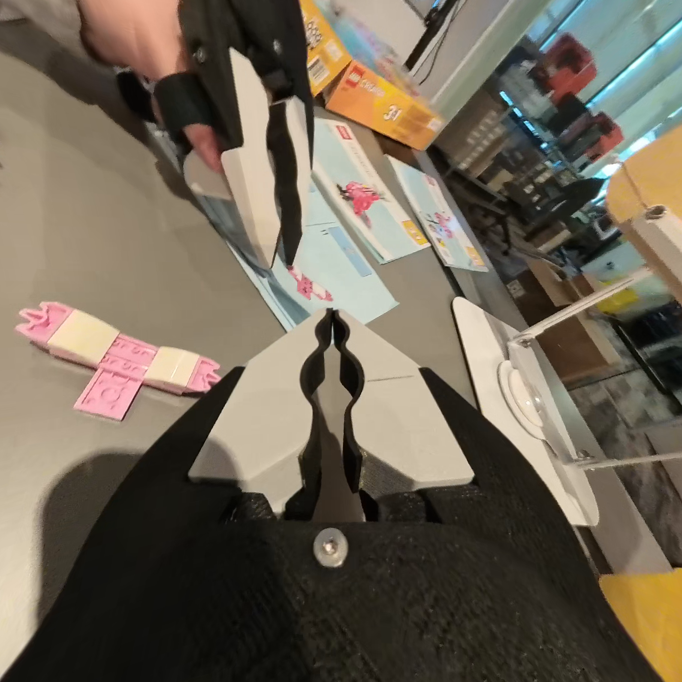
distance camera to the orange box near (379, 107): 431 mm
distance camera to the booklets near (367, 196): 345 mm
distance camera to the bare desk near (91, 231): 146 mm
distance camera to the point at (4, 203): 129 mm
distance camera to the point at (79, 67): 188 mm
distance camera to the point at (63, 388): 113 mm
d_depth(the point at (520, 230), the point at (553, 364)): 1458 mm
